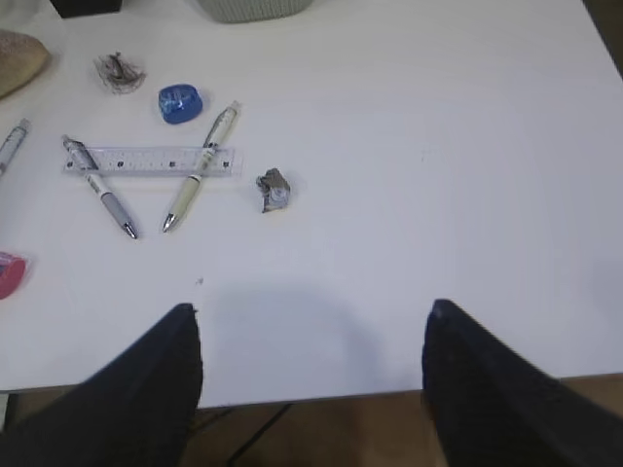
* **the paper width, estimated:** 2.6 cm.
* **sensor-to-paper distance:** 39.0 cm.
